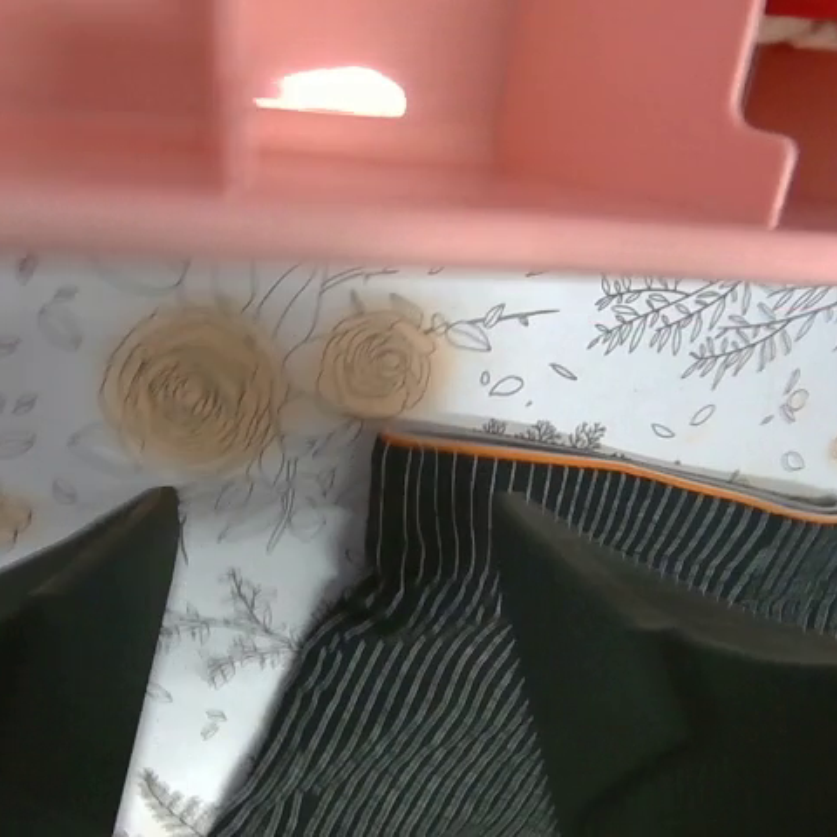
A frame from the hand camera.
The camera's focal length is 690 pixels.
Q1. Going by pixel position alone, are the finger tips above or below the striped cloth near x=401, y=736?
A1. Above.

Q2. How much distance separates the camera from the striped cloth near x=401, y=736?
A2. ~0.198 m.

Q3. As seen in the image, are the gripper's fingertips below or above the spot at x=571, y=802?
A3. Above.

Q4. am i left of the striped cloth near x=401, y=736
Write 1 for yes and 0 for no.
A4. 1

